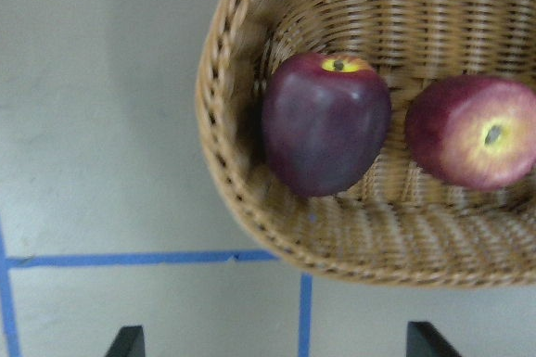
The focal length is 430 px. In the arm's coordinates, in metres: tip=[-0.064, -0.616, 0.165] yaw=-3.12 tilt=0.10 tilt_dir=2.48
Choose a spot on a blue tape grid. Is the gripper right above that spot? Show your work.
Blue tape grid: pixel (1, 264)
Going straight down, the gripper lands at: (239, 215)
Error right in the picture ≈ -0.181 m
Error up in the picture ≈ -0.031 m
Picture right, in the arm's axes = (cos(yaw), sin(yaw)) = (cos(-3.12), sin(-3.12)) = (-1.000, -0.022)
Picture up, in the arm's axes = (-sin(yaw), cos(yaw)) = (0.022, -1.000)
Move = error right × picture right + error up × picture up = -0.181 × (-1.000, -0.022) + (-0.031) × (0.022, -1.000) = (0.180, 0.035) m
Target = tip + move = (-0.064, -0.616) + (0.180, 0.035) = (0.116, -0.581) m
Distance to move = √(0.180² + 0.035²) = 0.183 m
Lined up (within 0.02 m)? 0.183 ≥ 0.02, so no
